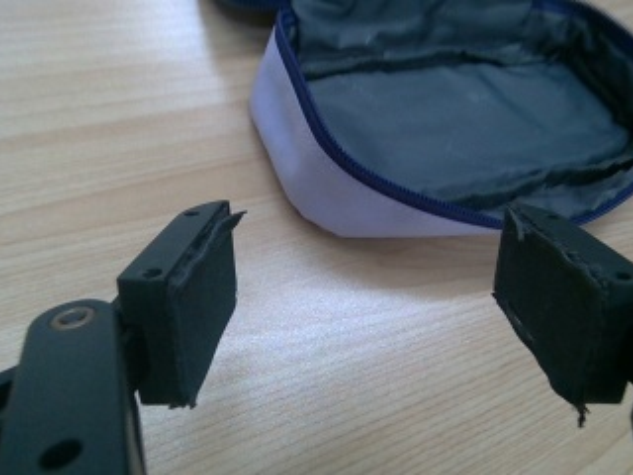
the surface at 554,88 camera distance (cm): 25.2
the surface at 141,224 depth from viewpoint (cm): 17.1
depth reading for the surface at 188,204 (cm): 17.9
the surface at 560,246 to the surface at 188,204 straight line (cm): 14.1
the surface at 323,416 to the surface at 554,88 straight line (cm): 23.3
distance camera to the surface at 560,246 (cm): 8.0
